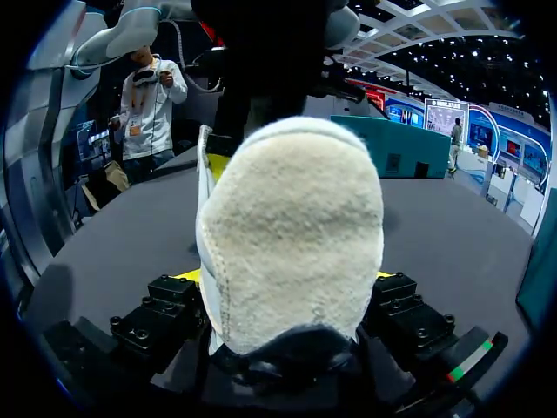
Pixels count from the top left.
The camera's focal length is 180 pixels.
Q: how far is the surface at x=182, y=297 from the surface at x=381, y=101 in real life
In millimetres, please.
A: It's about 5762 millimetres.
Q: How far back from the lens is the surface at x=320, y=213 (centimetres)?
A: Approximately 5.2 centimetres.
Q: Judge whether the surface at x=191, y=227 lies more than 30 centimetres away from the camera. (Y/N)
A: N
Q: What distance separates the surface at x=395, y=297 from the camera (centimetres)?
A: Roughly 6.2 centimetres from the viewpoint.
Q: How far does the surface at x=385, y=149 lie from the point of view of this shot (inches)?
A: I'd say 14.4 inches.
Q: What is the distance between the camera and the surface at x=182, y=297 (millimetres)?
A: Its depth is about 61 millimetres.
